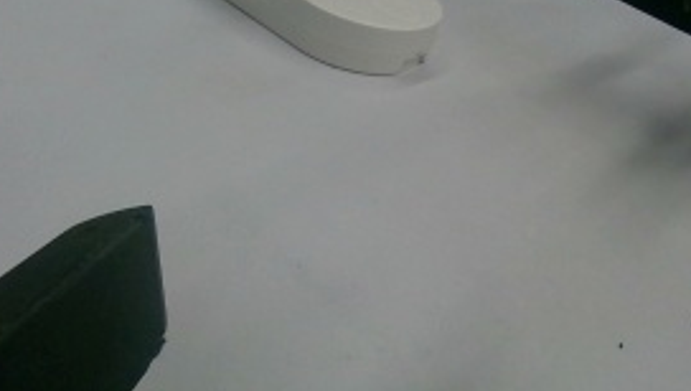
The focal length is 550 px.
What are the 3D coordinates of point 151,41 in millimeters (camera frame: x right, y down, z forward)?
(-100, -79, 289)

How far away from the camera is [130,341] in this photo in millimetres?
80

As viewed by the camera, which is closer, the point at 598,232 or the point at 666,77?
the point at 598,232

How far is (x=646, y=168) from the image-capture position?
316 millimetres

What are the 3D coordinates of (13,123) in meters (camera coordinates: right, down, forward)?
(-0.131, -0.029, 0.225)

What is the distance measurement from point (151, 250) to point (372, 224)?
0.15 meters

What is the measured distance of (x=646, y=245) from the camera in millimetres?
262

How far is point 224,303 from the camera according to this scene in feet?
0.61

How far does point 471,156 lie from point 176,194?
0.15 m

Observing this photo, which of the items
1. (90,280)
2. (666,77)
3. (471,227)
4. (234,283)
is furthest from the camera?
(666,77)

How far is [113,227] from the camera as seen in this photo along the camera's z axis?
0.261 ft

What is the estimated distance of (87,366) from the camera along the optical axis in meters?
0.07

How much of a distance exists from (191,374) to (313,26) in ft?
0.65

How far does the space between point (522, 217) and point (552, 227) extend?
1.5 centimetres

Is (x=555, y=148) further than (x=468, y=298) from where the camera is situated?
Yes

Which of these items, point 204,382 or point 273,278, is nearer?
point 204,382

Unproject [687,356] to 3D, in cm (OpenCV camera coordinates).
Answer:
(13.9, 6.6, 21.6)

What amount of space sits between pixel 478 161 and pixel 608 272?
0.08m

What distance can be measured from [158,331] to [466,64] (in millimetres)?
310

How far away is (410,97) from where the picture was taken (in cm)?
30.8

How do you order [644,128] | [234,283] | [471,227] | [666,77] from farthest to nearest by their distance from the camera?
[666,77] > [644,128] > [471,227] > [234,283]

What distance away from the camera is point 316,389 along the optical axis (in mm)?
172

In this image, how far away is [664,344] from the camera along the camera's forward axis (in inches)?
8.56
